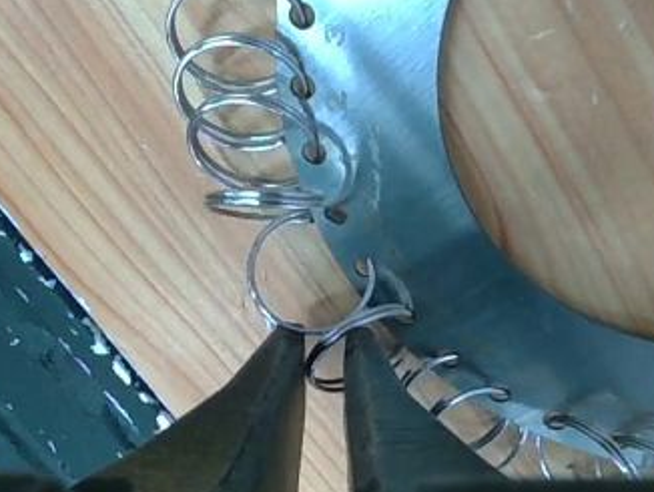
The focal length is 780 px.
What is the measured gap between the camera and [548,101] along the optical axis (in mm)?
122

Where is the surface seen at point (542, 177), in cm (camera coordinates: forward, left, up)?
(12.8, -3.6, 1.1)

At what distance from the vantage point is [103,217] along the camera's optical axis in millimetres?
160

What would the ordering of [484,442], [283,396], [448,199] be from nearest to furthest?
[283,396], [448,199], [484,442]

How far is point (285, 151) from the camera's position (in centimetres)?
13.9

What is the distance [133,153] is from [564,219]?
81 mm

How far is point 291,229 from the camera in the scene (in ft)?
0.482

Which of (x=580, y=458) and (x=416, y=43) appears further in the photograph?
(x=580, y=458)

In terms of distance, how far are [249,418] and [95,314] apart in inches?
3.36

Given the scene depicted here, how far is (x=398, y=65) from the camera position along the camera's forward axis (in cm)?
12.4

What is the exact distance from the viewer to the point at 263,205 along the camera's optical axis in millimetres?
145

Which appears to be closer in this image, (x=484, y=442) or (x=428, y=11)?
(x=428, y=11)

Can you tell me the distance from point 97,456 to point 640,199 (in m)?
0.142

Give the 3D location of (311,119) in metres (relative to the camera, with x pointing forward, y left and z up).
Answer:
(0.132, 0.002, 0.021)

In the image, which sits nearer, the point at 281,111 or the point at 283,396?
the point at 283,396

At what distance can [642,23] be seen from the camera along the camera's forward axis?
0.369 feet

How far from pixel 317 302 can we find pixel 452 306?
27 millimetres

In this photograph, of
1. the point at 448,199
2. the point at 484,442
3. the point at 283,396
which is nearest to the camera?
the point at 283,396

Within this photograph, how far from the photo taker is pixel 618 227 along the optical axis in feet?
0.418

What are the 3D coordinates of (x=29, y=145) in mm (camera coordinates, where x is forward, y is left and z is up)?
(157, 59, 20)

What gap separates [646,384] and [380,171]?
0.061 meters

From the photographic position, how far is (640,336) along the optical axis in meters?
0.135
